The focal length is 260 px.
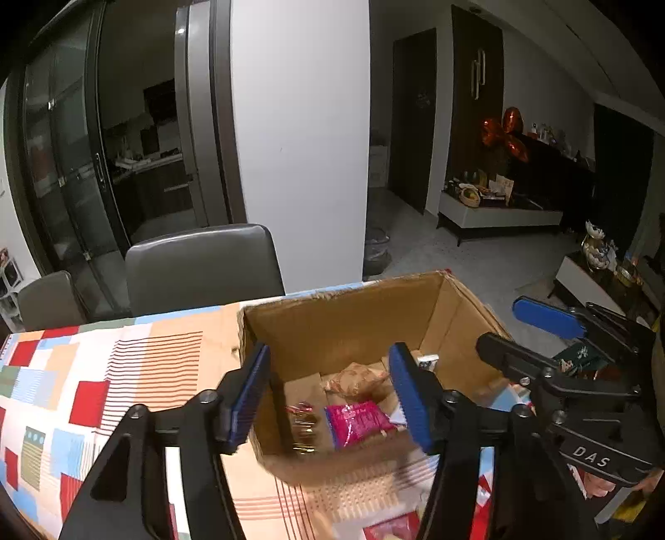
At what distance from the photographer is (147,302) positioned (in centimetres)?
47.1

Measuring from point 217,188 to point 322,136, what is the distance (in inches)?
22.08

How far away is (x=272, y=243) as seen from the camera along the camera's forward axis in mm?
504

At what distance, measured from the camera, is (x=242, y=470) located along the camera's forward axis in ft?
0.751

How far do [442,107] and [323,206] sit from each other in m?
1.751

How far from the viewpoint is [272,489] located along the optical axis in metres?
0.212

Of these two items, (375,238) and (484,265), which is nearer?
(375,238)

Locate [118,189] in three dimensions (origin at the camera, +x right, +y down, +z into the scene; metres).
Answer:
(-2.411, -1.065, 2.029)

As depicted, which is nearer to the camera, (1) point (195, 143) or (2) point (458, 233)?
(1) point (195, 143)

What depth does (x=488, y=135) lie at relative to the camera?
1712 millimetres

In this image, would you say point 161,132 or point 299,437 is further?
point 161,132

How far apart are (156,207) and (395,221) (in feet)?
9.342

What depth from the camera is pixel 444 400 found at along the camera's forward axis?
7.5cm

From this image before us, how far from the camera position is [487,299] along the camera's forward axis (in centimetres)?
152.2

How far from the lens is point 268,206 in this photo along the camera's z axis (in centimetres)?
113.4

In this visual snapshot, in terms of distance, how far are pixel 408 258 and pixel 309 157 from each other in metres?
1.193

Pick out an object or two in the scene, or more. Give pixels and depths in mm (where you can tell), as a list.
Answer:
- patchwork tablecloth [104, 374]
- bright pink packet [358, 422]: 263 mm
- tan wrapped packet [358, 380]: 279 mm
- cardboard box [345, 316]: 270 mm

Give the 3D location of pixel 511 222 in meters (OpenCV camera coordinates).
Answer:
(1.839, -0.600, 2.049)
